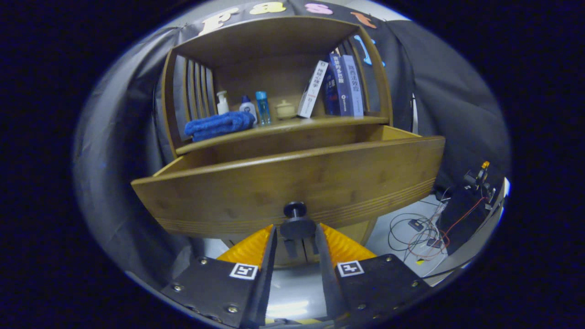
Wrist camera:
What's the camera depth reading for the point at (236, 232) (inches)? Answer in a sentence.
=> Relative to the camera, the point at (236, 232) sits at a depth of 7.3 inches.
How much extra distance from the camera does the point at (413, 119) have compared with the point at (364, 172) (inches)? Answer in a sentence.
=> The depth gap between the point at (364, 172) and the farther point at (413, 119) is 23.8 inches.
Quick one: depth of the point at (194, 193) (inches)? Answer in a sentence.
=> The range from the camera to the point at (194, 193) is 5.9 inches.
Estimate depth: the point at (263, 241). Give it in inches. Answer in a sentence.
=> The image puts the point at (263, 241) at a depth of 4.3 inches.
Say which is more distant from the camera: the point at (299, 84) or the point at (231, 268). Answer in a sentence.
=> Of the point at (299, 84) and the point at (231, 268), the more remote from the camera is the point at (299, 84).
